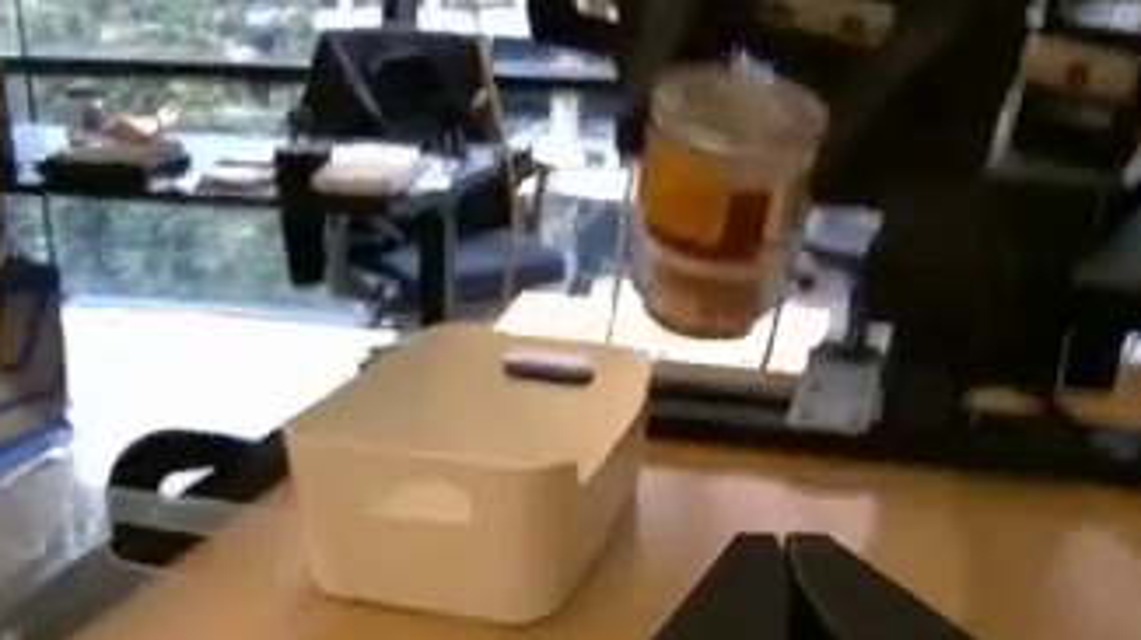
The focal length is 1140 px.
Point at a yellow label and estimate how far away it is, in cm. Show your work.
Pixel: (684, 190)
Edges: (673, 235), (698, 151)
Size in the image = sqrt((698 - 673)**2 + (235 - 151)**2) = 88 px
Real size ~ 2.1 cm
Depth = focal length * real size / size in the image = 1140 * 2.1 / 88 = 27.2 cm
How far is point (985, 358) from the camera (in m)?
0.689
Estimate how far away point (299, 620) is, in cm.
50.9
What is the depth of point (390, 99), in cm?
300.5
